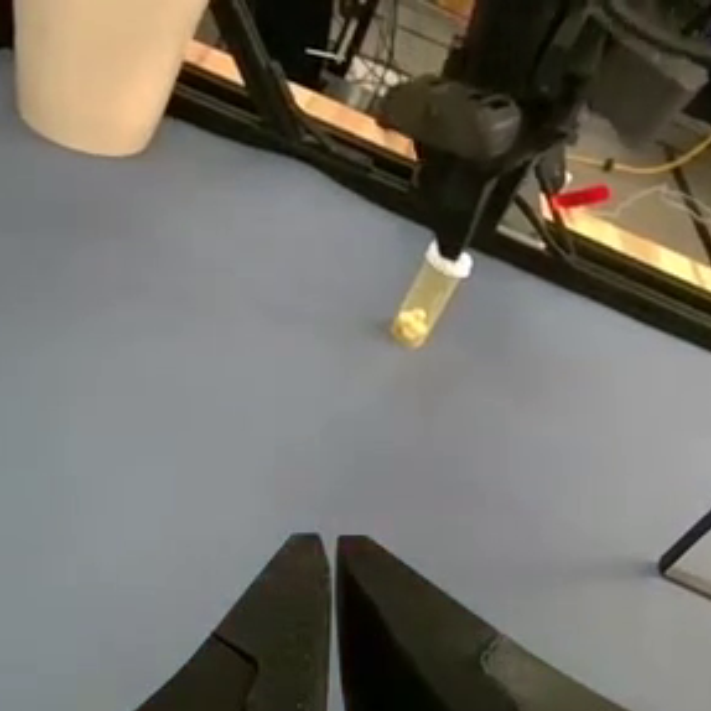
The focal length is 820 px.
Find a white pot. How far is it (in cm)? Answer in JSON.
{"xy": [102, 48], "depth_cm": 49.2}
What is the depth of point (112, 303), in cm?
43.6
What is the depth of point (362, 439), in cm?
42.3
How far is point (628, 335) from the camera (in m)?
0.62
